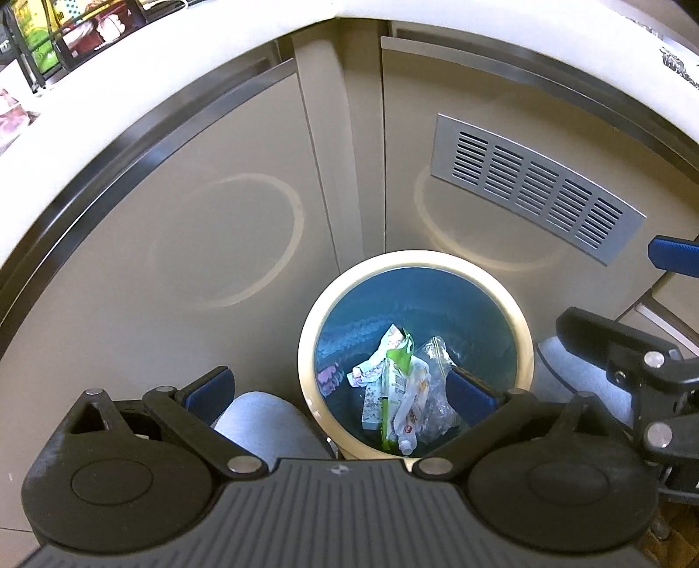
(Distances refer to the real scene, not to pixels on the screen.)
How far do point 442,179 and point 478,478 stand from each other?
1.148 feet

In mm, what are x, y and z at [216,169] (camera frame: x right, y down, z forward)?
(-104, -99, 239)

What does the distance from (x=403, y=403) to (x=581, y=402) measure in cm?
43.8

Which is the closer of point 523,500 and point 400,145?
point 523,500

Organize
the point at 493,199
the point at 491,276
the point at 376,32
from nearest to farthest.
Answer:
1. the point at 376,32
2. the point at 493,199
3. the point at 491,276

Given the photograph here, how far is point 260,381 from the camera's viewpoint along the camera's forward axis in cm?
47.9

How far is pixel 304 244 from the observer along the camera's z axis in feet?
1.34

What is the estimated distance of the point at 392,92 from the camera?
0.951 ft

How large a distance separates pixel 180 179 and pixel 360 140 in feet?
0.78

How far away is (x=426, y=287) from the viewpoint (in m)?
0.48

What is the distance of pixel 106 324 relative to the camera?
208 mm

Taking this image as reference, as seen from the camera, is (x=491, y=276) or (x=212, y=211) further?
(x=491, y=276)

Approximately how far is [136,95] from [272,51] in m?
0.13

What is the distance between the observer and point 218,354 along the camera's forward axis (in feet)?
1.18

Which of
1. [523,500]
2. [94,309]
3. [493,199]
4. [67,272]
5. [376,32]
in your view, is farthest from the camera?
[493,199]

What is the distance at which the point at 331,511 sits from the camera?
0.156 feet

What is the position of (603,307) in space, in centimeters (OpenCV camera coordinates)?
(32.4, 2.0, 31.2)

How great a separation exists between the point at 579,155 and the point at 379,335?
0.45 m

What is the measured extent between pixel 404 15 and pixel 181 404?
0.972ft

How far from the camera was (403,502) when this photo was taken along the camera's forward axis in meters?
0.05

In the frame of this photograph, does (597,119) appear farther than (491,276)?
No

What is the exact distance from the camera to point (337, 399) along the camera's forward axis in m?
0.52

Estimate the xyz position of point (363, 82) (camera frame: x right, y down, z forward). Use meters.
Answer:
(0.021, -0.224, 0.298)
